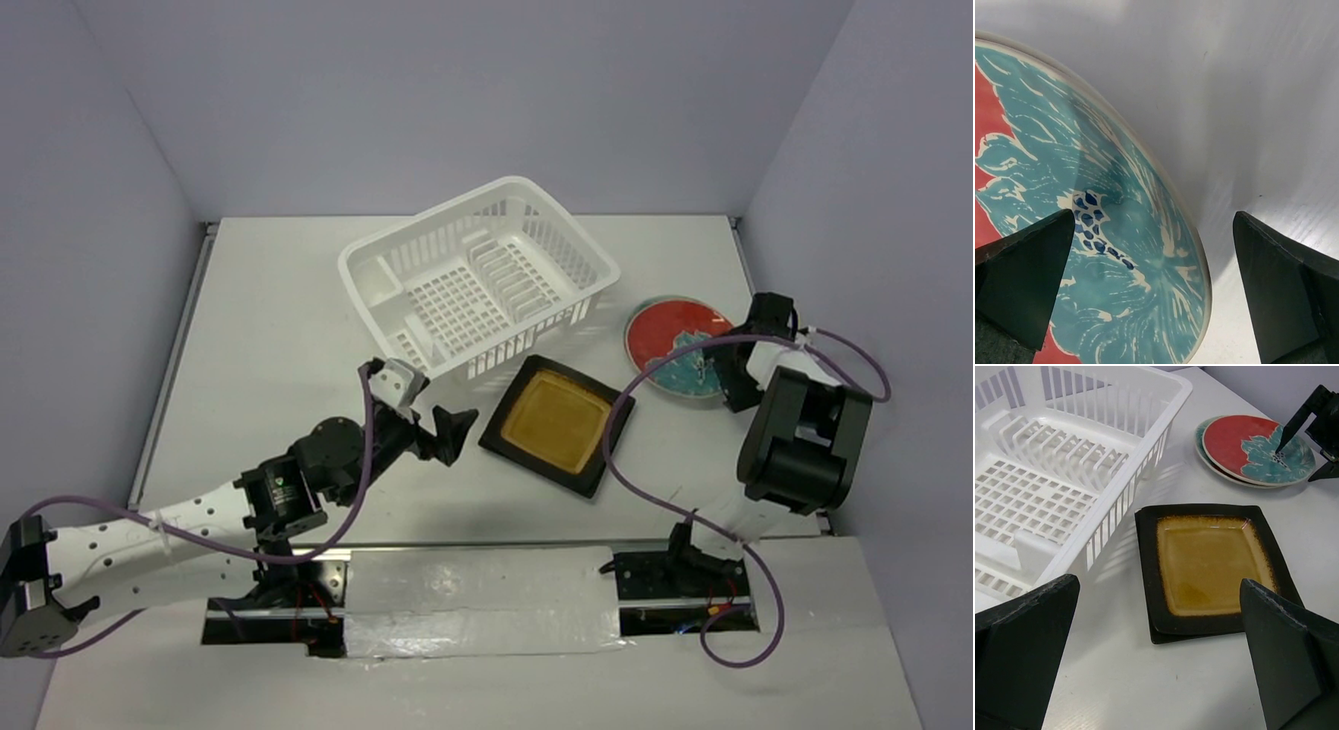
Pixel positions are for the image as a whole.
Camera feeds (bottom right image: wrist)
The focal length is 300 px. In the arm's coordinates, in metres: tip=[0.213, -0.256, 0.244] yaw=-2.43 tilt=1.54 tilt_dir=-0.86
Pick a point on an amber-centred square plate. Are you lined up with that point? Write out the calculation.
Amber-centred square plate: pixel (1211, 563)
Where the gripper would land if it went straight down: (1129, 689)
Gap right in the image ≈ 0.098 m
Gap up in the image ≈ 0.165 m
Image right, in the arm's axes = (cos(yaw), sin(yaw)) = (cos(-2.43), sin(-2.43)) = (-0.757, -0.653)
Image up, in the arm's axes = (-sin(yaw), cos(yaw)) = (0.653, -0.757)
Move = gap right × image right + gap up × image up = 0.098 × (-0.757, -0.653) + 0.165 × (0.653, -0.757) = (0.034, -0.189) m
New position = tip + move = (0.213, -0.256) + (0.034, -0.189) = (0.247, -0.445) m
Distance to move = √(0.034² + (-0.189)²) = 0.192 m
Lined up (within 0.02 m)? 0.192 ≥ 0.02, so no
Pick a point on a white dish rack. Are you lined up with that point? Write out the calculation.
White dish rack: pixel (1040, 479)
Where the gripper would land if it went straight down: (1129, 689)
Gap right in the image ≈ -0.172 m
Gap up in the image ≈ 0.297 m
Image right, in the arm's axes = (cos(yaw), sin(yaw)) = (cos(-2.43), sin(-2.43)) = (-0.757, -0.653)
Image up, in the arm's axes = (-sin(yaw), cos(yaw)) = (0.653, -0.757)
Move = gap right × image right + gap up × image up = -0.172 × (-0.757, -0.653) + 0.297 × (0.653, -0.757) = (0.324, -0.113) m
New position = tip + move = (0.213, -0.256) + (0.324, -0.113) = (0.537, -0.369) m
Distance to move = √(0.324² + (-0.113)²) = 0.343 m
Lined up (within 0.02 m)? 0.343 ≥ 0.02, so no
